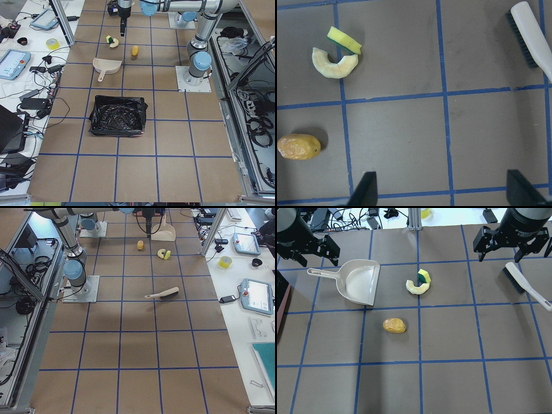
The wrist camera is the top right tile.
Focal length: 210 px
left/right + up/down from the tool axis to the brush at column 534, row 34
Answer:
21.1 cm right; 16.2 cm up
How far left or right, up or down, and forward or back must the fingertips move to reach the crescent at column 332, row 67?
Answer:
22.2 cm left; 9.7 cm up; 32.7 cm forward
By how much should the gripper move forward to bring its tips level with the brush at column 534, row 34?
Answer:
29.9 cm
